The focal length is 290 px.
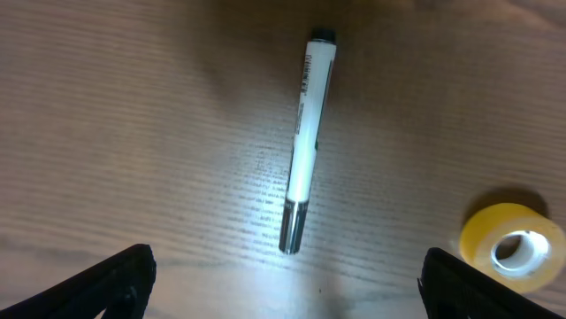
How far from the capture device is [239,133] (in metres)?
0.184

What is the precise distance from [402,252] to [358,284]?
41 mm

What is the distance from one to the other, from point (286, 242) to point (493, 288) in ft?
0.446

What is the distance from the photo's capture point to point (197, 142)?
18.7 centimetres

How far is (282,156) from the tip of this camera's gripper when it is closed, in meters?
0.098

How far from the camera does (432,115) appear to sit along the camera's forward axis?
0.175m

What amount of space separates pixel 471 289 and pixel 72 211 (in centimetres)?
24.2

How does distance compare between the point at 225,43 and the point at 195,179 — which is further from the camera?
the point at 195,179

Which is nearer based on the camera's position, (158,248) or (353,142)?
(353,142)

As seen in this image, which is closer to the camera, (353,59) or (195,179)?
(353,59)

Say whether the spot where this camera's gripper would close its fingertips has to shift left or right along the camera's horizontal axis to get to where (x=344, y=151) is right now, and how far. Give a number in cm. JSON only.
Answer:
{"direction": "right", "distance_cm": 3.9}

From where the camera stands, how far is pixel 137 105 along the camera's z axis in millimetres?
182

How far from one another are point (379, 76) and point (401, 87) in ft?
0.047

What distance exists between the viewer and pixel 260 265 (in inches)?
8.30

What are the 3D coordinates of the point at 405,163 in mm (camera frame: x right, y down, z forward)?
(77, 2, 184)

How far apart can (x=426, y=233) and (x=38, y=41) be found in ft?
0.913

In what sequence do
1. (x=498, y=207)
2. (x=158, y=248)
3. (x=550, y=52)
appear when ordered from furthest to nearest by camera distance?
(x=158, y=248)
(x=498, y=207)
(x=550, y=52)

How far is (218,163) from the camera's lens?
190 millimetres

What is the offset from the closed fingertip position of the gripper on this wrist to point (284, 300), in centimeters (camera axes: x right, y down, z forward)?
(0.1, 7.4, 12.3)

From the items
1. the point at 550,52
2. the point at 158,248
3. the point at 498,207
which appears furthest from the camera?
the point at 158,248

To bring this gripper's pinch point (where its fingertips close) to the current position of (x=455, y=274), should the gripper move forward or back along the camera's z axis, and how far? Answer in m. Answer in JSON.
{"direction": "back", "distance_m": 0.019}

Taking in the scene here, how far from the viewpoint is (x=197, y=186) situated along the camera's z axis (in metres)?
0.195

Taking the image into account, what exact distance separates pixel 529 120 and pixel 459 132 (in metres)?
0.041

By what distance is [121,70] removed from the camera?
176 millimetres

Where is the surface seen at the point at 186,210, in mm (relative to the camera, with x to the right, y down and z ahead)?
(-69, 35, 201)

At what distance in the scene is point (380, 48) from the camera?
165mm

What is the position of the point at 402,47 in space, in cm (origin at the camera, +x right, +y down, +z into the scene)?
(6.8, -6.5, 16.5)
